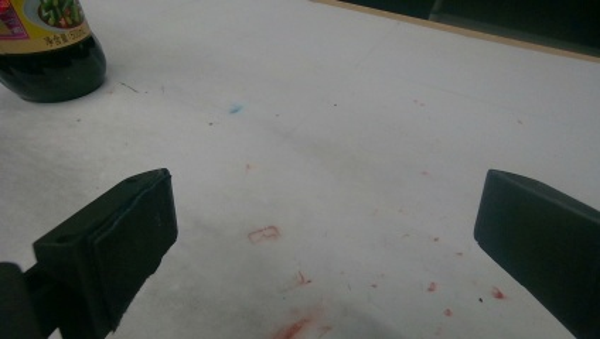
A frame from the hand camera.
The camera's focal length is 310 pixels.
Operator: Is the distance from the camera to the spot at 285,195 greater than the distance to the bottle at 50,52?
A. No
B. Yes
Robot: A
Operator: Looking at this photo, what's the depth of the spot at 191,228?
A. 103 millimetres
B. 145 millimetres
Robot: B
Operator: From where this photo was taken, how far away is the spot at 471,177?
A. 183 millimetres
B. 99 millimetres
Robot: A
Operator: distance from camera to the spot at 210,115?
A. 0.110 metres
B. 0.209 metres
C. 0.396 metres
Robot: B
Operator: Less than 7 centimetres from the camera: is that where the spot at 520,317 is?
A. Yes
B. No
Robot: B
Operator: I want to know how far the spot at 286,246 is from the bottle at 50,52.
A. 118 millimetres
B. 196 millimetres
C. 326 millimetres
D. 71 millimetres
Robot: B
